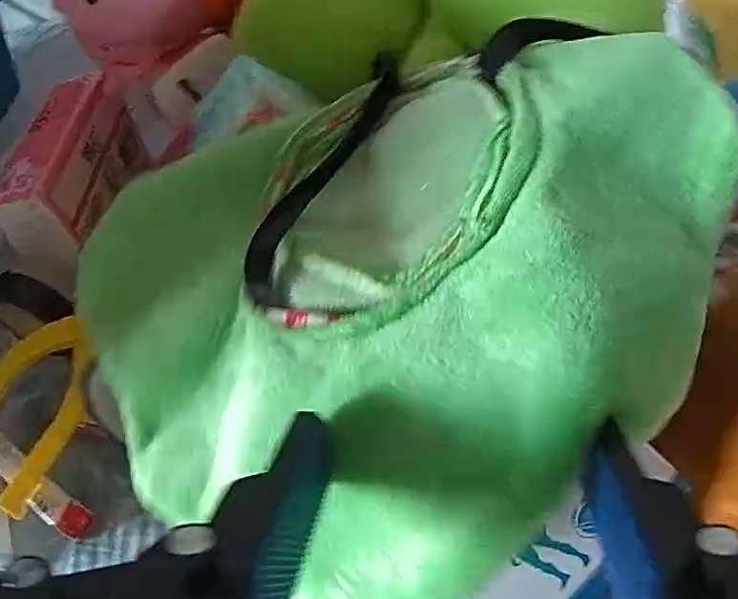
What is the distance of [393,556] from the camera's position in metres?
0.115

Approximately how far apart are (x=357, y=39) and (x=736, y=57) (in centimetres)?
27.8

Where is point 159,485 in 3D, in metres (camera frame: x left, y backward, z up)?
(0.056, -0.141, -0.048)

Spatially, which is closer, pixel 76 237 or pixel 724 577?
pixel 724 577

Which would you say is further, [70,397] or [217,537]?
[70,397]

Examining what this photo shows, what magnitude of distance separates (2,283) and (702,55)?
1.174ft

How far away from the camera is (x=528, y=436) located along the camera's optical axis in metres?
0.109

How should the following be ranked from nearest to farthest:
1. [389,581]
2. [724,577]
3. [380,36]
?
[724,577]
[389,581]
[380,36]

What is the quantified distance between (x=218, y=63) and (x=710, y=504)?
28.2 cm

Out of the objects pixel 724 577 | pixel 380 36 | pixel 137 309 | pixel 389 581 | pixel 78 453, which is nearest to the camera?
pixel 724 577

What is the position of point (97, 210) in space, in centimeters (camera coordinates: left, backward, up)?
(16.1, -31.7, 5.0)

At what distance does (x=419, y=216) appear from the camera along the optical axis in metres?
0.128

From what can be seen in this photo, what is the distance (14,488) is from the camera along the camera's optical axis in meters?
0.228

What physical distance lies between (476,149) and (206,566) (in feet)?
0.331

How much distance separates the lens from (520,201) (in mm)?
116

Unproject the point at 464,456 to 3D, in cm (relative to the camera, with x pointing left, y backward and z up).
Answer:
(-1.8, -11.3, -3.1)

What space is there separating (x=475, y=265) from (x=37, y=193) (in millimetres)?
255

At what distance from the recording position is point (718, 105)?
120mm

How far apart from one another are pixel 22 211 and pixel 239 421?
0.228 metres

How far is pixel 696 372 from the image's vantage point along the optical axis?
15.5 cm

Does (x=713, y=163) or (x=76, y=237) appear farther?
(x=76, y=237)

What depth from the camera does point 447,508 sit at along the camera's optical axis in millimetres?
112

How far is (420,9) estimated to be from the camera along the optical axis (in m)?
0.228
